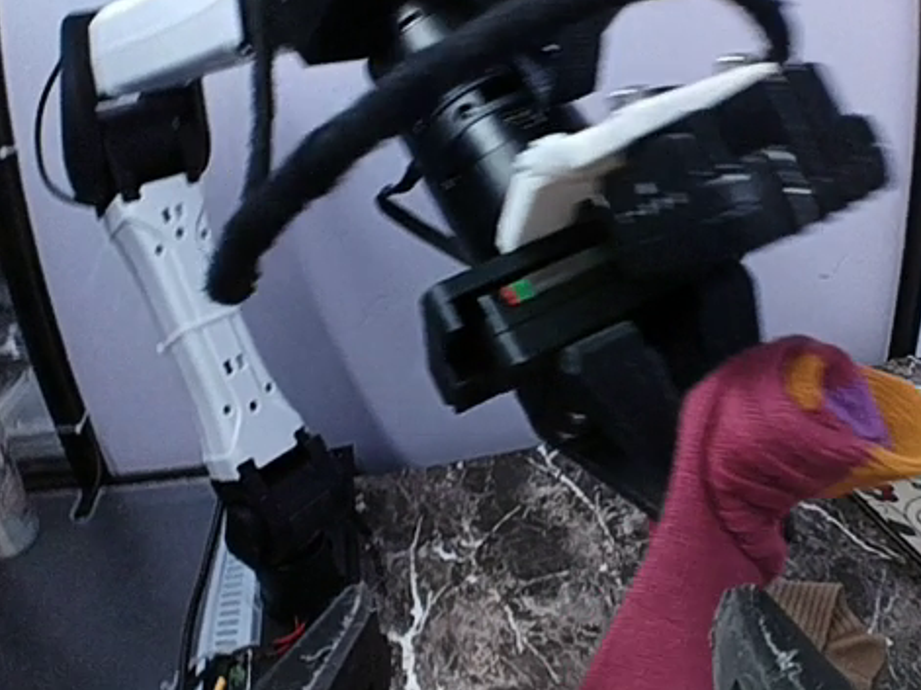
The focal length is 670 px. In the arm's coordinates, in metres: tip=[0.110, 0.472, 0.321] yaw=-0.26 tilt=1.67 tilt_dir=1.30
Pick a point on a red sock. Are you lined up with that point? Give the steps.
Red sock: pixel (755, 454)
Where the gripper would land if it went straight down: below the picture
Offset right in the picture ≈ 0.042 m
Offset up in the picture ≈ 0.041 m
Picture right, in the arm's axes = (cos(yaw), sin(yaw)) = (cos(-0.26), sin(-0.26)) = (0.966, -0.257)
Picture up, in the arm's axes = (-sin(yaw), cos(yaw)) = (0.257, 0.966)
Move = offset right · picture right + offset up · picture up = 0.042 · (0.966, -0.257) + 0.041 · (0.257, 0.966) = (0.051, 0.029) m
Target = tip + move = (0.110, 0.472) + (0.051, 0.029) = (0.161, 0.501) m
Length of the move = √(0.051² + 0.029²) = 0.059 m
Lined up (within 0.02 m)? 0.059 ≥ 0.02, so no
